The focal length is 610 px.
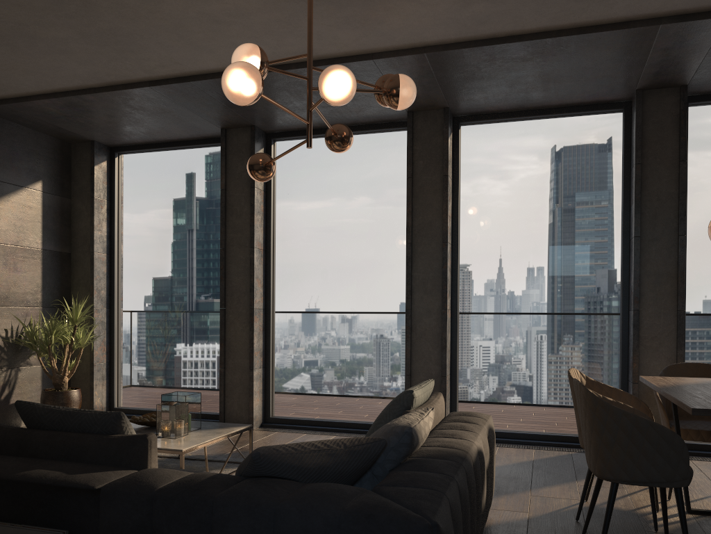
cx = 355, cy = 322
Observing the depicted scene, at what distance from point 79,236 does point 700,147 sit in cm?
615

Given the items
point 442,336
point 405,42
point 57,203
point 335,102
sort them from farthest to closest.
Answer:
point 57,203 → point 442,336 → point 405,42 → point 335,102

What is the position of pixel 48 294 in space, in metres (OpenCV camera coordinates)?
(-3.23, -0.30, 6.45)

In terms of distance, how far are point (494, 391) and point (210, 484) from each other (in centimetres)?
411

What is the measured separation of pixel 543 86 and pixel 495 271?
5.29 feet

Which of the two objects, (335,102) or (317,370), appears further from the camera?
(317,370)

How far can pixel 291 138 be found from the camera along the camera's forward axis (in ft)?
20.5

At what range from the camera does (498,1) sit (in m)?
3.73

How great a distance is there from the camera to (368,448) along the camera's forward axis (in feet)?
7.21

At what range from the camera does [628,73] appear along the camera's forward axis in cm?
469

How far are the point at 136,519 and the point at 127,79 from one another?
4.20 m

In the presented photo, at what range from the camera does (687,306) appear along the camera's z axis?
17.0 feet

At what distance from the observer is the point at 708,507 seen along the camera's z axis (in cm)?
369

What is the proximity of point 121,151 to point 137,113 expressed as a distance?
4.05 feet

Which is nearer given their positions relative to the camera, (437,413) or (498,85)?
(437,413)

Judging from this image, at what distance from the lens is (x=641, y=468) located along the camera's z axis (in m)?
2.72

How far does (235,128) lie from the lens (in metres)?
6.14

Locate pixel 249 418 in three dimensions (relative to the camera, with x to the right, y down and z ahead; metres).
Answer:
(-1.05, 0.95, 6.09)

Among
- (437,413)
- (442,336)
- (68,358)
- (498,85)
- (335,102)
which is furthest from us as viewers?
(68,358)

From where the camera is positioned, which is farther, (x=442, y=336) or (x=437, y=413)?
(x=442, y=336)

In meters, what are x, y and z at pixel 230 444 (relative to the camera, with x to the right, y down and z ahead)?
(-1.10, 1.07, 5.39)

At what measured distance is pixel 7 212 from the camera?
5956mm

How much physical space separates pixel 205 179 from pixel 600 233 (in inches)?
158
